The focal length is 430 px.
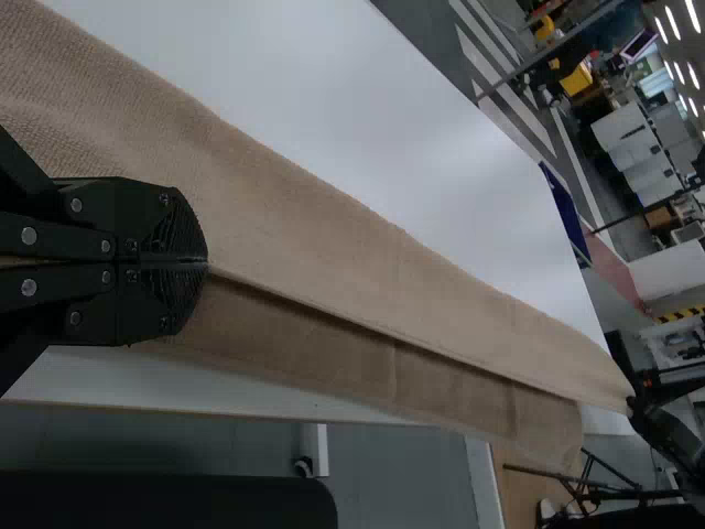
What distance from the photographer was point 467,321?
44.5 centimetres

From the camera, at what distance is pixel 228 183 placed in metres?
0.300

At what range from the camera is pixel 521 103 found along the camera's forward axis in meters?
5.571

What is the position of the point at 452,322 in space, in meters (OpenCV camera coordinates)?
(0.098, 0.061, 0.425)

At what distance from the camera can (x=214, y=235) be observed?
269 millimetres

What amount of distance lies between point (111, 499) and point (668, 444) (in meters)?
0.720

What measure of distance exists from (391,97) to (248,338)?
0.425 m

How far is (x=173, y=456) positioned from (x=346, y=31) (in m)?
0.931

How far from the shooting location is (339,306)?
1.069 feet

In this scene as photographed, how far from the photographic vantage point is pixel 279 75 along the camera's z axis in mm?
410

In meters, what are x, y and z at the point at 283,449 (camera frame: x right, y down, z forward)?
(-0.182, 0.505, 1.152)

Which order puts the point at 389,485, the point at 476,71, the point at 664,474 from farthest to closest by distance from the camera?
the point at 476,71, the point at 664,474, the point at 389,485

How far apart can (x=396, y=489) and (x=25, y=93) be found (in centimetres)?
145.7

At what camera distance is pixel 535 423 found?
470mm

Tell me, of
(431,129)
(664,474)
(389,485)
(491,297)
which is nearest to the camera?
(491,297)

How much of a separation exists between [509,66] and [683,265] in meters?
3.579

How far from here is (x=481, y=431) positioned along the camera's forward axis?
0.406 m

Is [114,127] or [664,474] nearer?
[114,127]

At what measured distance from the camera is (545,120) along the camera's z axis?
20.504 ft

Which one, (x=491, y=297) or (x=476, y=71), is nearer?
(x=491, y=297)

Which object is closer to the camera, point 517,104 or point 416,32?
point 416,32

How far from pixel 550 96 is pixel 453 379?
7.861 m

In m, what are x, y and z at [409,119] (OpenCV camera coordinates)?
(0.078, -0.192, 0.589)
